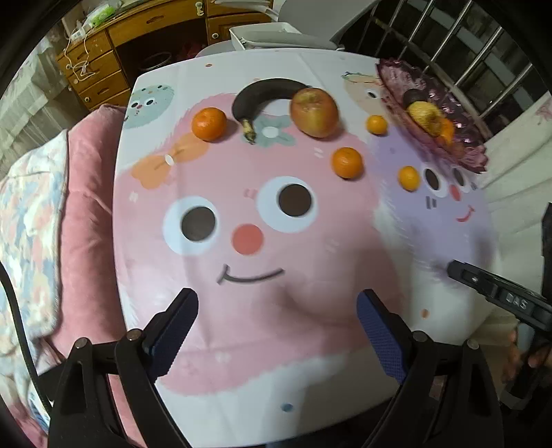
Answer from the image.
What distance is the point at x=360, y=308 from the camera at (metres)? Reply in plain English. -> The point at x=360, y=308 is at a depth of 0.104 m.
The point at x=369, y=394 — depth (metres)? Reply in plain English. -> The estimated depth of the point at x=369, y=394 from the camera is 0.189 m.
Determine whether the point at x=259, y=396 or the point at x=430, y=158 is closer to the camera. Reply in plain English. -> Of the point at x=259, y=396 and the point at x=430, y=158, nearest the camera position is the point at x=259, y=396.
